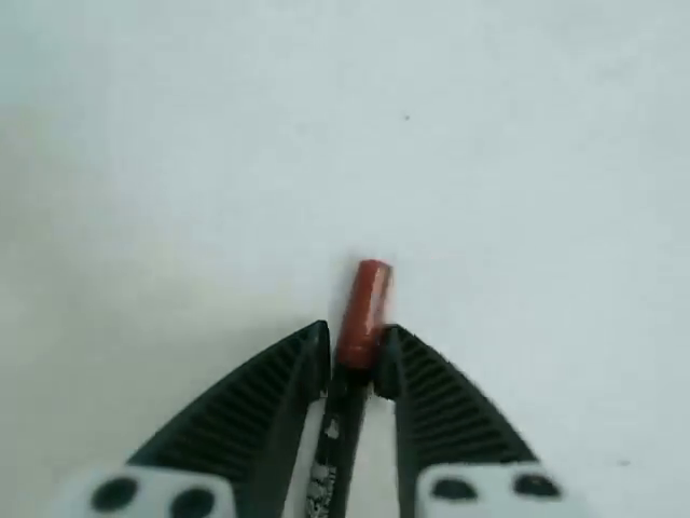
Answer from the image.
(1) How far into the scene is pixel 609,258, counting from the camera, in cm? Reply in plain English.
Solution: The camera is separated from pixel 609,258 by 15 cm.
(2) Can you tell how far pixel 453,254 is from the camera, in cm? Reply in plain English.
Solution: The estimated depth of pixel 453,254 from the camera is 14 cm.
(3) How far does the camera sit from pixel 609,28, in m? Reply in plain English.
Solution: Seen from the camera, pixel 609,28 lies at a depth of 0.15 m.
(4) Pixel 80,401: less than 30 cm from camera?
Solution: yep
